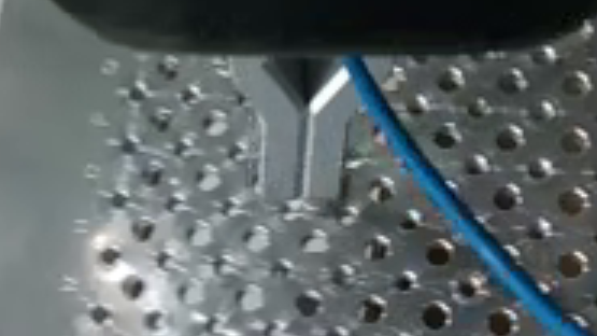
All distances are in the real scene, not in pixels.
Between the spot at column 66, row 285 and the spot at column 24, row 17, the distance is 11cm.
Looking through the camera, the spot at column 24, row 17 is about 36cm away.
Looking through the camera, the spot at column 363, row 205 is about 33cm away.
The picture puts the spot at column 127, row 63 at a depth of 35cm.
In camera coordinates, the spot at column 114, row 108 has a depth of 35cm.
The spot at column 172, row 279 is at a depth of 33cm.
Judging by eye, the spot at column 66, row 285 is 33cm from the camera.
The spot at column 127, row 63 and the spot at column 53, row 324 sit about 10cm from each other.
